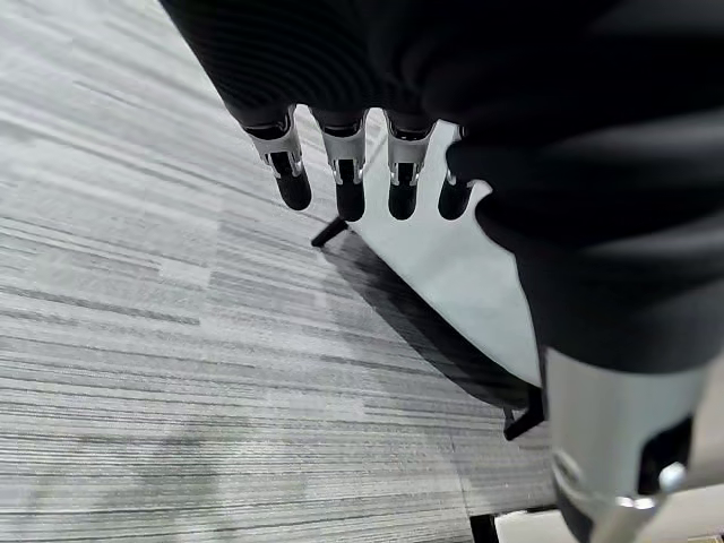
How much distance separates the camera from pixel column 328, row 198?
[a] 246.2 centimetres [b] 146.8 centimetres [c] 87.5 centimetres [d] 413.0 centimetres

[c]

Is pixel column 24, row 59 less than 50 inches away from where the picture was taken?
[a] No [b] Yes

[b]

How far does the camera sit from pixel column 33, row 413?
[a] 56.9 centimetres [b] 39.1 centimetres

[b]

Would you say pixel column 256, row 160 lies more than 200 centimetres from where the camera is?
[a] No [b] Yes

[a]

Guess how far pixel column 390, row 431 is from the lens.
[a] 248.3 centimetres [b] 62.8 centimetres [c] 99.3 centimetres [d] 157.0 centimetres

[b]

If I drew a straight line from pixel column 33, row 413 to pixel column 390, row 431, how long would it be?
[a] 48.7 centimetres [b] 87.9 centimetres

[a]

